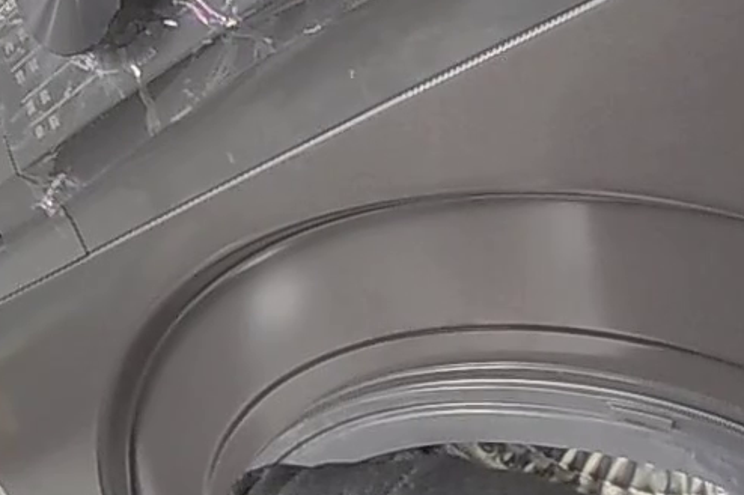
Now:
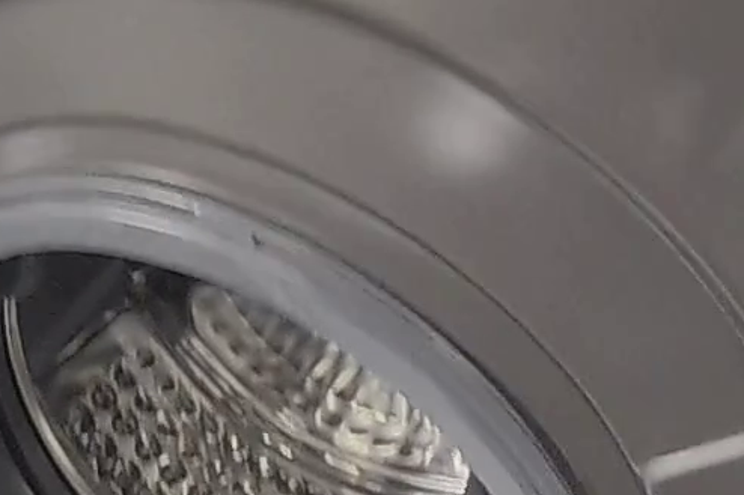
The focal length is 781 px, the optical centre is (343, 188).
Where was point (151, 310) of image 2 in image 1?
hidden
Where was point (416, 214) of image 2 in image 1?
out of view
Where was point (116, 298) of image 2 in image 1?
hidden
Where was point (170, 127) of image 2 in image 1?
[570, 328]
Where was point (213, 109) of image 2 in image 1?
[618, 310]
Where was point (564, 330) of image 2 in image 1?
out of view
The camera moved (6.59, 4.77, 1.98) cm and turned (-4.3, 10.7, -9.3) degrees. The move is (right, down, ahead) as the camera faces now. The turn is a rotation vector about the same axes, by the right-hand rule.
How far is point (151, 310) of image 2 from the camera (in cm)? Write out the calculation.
In image 1: hidden, so can't triangulate
Depth ≈ 65.1 cm
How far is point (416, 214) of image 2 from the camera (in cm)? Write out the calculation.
In image 1: out of view, so can't triangulate
Depth ≈ 19.5 cm
